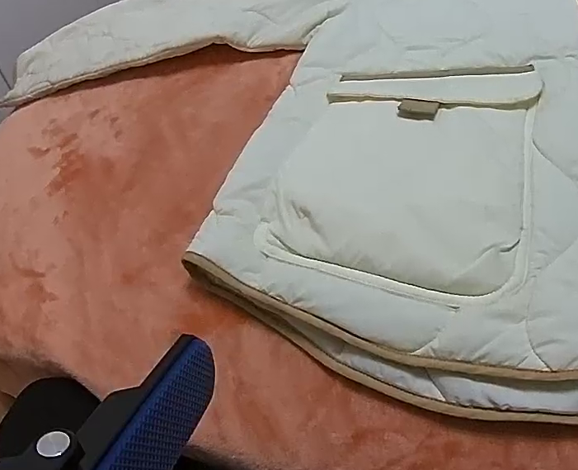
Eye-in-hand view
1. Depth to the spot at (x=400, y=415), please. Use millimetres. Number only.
236
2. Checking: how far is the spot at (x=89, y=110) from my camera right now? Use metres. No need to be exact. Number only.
0.47
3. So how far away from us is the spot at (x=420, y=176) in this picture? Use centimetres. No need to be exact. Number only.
29
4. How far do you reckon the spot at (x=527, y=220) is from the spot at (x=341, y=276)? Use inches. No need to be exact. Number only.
4
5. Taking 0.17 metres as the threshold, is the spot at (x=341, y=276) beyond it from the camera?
Yes
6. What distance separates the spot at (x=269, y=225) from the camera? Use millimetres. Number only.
298
